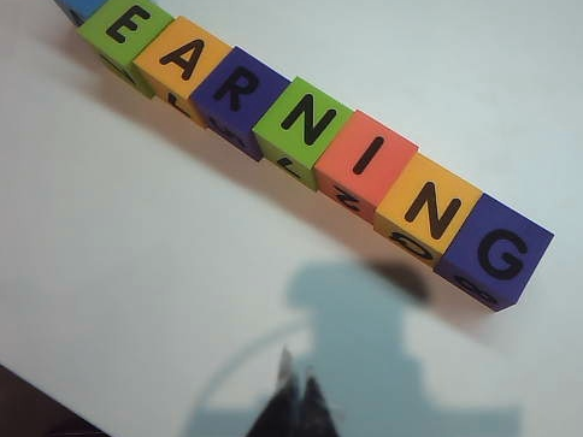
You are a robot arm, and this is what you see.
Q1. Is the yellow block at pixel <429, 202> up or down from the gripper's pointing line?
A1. down

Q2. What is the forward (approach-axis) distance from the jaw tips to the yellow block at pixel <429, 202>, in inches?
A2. approximately 9.0 inches

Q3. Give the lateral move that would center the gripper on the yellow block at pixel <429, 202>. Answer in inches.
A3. 2.1 inches to the right

